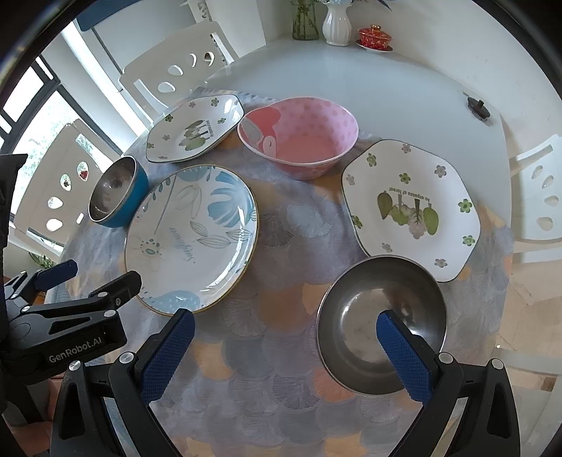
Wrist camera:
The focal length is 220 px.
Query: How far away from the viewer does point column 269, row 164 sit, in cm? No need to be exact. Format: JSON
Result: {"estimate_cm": 29}
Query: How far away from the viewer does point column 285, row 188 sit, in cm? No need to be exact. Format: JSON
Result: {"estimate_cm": 27}
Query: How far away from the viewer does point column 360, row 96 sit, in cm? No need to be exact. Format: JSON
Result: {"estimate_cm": 33}
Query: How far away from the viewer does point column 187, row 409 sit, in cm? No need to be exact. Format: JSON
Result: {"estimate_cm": 19}
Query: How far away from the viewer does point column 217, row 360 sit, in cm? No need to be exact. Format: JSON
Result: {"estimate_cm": 21}
